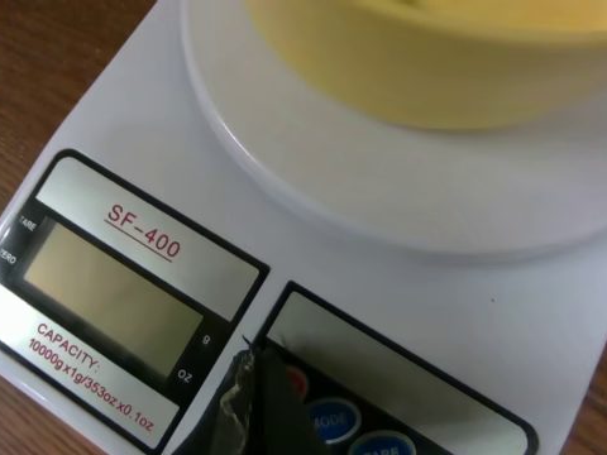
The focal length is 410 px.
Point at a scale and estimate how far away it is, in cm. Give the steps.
Position in the image: (152, 263)
Edge pixels: (19, 187), (605, 343)
Apparent size = √((605 − 19)² + (343 − 187)²) = 606 px
Actual size ≈ 15.8 cm
Depth = focal length × actual size / apparent size = 410 × 15.8 / 606 = 10.7 cm
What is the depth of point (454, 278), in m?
0.101
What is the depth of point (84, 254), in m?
0.110
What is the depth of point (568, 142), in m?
0.093
